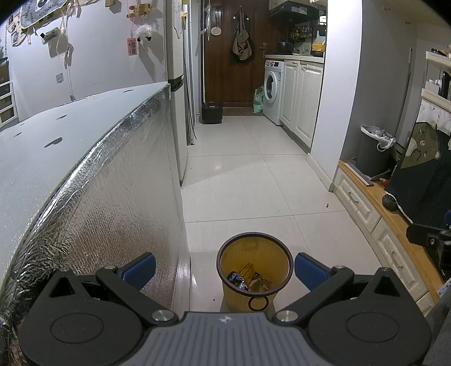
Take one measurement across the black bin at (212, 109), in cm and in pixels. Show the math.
Actual size ≈ 24.8 cm
Opposite edges: (201, 113), (222, 113)
Size in pixels = 222 − 201 = 21 px
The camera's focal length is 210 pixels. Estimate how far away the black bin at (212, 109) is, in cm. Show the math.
Depth = focal length × actual size / size in pixels = 210 × 24.8 / 21 = 248.0 cm
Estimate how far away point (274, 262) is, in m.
0.757
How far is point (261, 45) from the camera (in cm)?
237.4
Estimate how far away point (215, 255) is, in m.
0.983
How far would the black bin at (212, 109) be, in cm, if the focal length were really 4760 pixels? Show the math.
Depth = focal length × actual size / size in pixels = 4760 × 24.8 / 21 = 5621.3 cm
